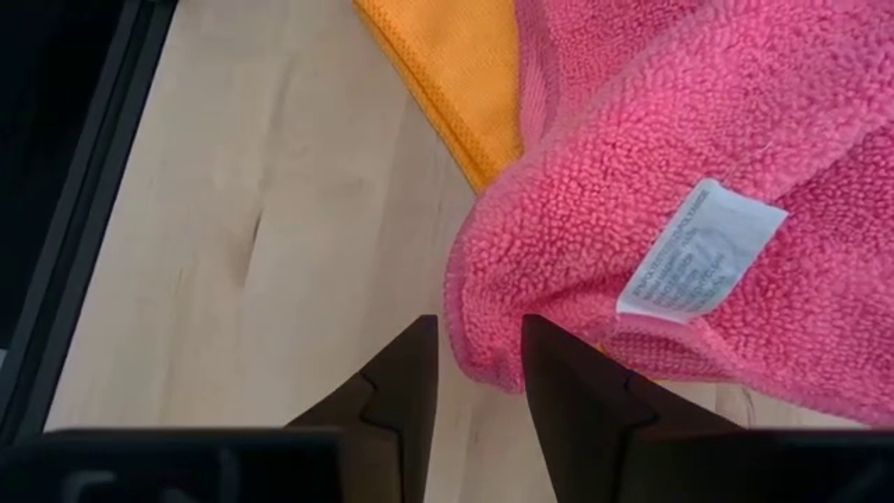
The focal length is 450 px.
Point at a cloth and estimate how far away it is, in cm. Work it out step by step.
Position in the image: (449, 41)
Opposite edges: (415, 97), (516, 31)
Apparent span = sqrt((516 - 415)^2 + (97 - 31)^2) = 121 px
True span: about 5.1 cm
Depth = focal length * true span / apparent span = 450 * 5.1 / 121 = 19.0 cm
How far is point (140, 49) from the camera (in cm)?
18.4
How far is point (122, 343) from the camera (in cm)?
16.2
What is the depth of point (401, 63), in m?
0.19
